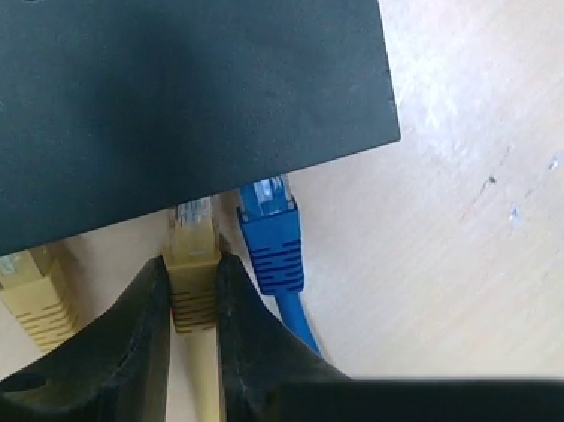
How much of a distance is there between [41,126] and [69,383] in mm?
55

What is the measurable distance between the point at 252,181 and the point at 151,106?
25 millimetres

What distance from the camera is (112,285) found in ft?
0.494

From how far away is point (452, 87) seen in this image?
14.4 centimetres

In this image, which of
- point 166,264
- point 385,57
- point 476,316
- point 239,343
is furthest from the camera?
point 476,316

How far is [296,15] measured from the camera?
0.106 metres

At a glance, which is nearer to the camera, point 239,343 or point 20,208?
point 239,343

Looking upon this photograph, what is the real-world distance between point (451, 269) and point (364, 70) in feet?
0.246

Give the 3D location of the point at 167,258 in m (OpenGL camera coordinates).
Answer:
(-0.027, -0.011, -0.136)

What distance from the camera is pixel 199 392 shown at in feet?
0.543

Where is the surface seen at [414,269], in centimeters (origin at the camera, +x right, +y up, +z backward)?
(3.5, -1.6, -16.4)

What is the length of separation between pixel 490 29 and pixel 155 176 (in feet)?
0.277

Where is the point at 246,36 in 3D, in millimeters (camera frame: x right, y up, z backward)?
(-6, 32, -106)

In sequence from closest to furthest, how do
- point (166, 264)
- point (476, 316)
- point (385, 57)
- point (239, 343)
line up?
point (239, 343) < point (385, 57) < point (166, 264) < point (476, 316)

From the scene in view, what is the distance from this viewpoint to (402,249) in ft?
0.527

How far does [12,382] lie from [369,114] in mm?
78

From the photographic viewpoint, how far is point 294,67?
10.9cm

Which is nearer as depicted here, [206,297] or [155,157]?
[155,157]

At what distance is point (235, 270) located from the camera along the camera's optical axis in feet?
0.424

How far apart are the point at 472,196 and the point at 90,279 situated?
0.101 meters

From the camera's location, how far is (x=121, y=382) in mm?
71

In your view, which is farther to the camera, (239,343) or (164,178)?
(164,178)

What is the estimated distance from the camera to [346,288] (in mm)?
163
